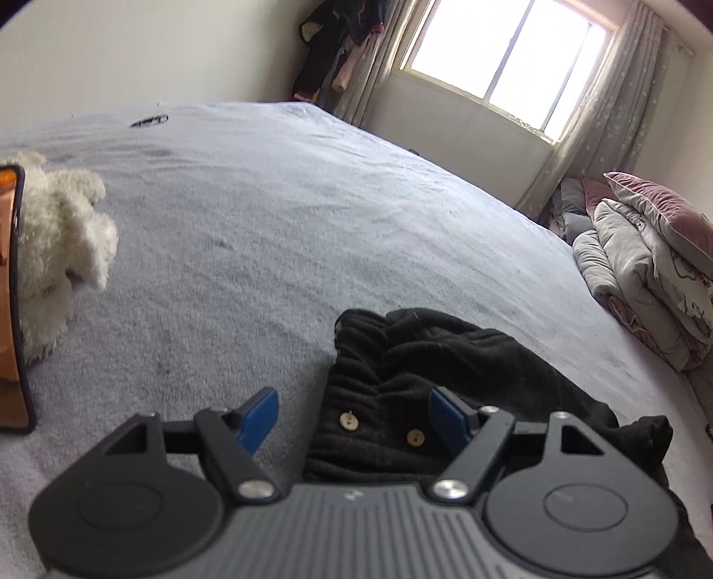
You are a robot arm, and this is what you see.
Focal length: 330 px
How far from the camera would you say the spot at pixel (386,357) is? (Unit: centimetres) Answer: 24.1 centimetres
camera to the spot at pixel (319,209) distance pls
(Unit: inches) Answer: 19.3 inches
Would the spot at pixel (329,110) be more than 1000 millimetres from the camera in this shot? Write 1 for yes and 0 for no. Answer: 1
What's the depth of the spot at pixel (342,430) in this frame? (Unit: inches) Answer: 7.2 inches
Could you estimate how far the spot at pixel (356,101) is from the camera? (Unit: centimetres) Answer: 206.9 centimetres
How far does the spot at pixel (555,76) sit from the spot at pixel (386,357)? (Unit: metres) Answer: 2.796 metres
